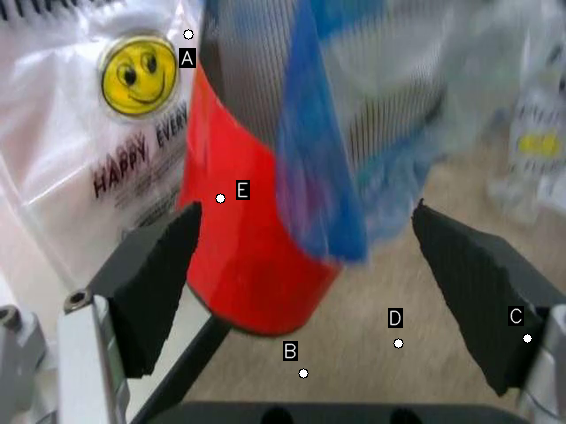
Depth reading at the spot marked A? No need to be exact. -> 38 centimetres
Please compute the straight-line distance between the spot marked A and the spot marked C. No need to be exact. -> 42 centimetres
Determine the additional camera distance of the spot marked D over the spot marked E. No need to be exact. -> 25 centimetres
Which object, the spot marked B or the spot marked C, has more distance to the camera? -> the spot marked B
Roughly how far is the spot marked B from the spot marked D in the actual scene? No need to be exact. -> 16 centimetres
